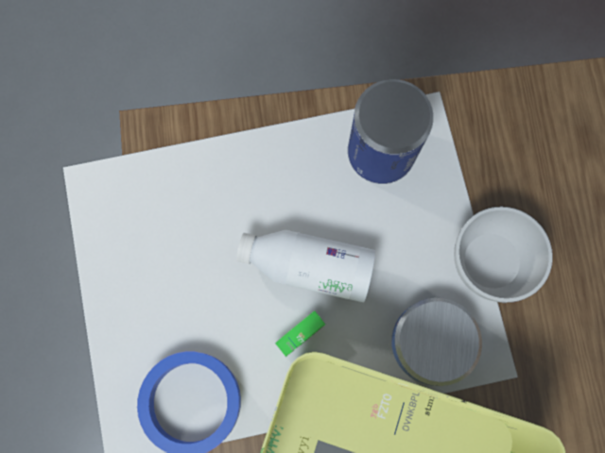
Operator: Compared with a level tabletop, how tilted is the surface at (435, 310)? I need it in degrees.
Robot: roughly 0°
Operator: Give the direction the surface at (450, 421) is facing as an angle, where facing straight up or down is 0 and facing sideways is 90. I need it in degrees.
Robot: roughly 0°
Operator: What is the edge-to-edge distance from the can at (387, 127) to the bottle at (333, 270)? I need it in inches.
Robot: roughly 3.0 inches
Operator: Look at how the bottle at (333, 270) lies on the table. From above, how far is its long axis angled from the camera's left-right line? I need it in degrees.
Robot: roughly 13°
